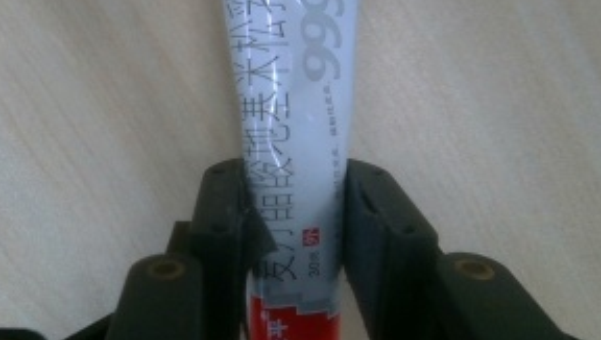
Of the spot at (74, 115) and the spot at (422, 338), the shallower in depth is the spot at (422, 338).
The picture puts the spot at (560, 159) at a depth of 12.3 cm.
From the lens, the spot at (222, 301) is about 7.2 cm away.
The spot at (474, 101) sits 11.8 cm from the camera.
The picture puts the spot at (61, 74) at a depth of 10.4 cm.
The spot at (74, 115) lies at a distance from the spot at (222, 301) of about 6.5 cm.
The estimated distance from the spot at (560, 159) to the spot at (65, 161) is 12.6 cm.
